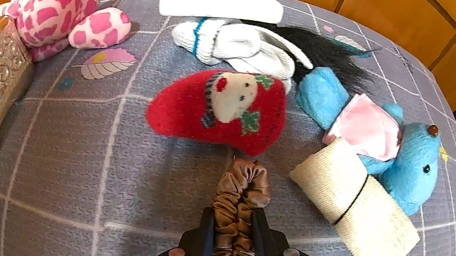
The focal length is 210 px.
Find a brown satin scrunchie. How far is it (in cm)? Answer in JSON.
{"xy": [244, 186], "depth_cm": 11.4}
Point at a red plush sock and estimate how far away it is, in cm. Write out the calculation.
Position in the image: (238, 110)
Edges: (209, 142), (226, 71)
Size in the image = √((226 - 209)² + (142 - 71)²) = 73 px
Real size ≈ 4.8 cm
Depth = focal length · real size / size in the image = 210 · 4.8 / 73 = 13.8 cm
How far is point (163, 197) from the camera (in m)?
0.127
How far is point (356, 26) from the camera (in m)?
0.283
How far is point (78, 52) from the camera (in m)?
0.172
